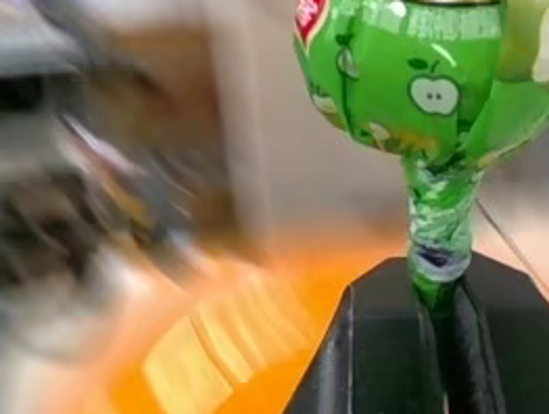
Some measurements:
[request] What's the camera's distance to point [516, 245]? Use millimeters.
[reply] roughly 656 mm
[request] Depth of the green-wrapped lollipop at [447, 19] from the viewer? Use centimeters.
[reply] roughly 7.5 cm
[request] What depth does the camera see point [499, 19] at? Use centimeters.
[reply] roughly 7.5 cm
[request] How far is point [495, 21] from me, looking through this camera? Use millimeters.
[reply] roughly 75 mm
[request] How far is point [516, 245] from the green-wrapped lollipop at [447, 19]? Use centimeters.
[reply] roughly 61.1 cm
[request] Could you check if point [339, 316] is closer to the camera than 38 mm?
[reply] no
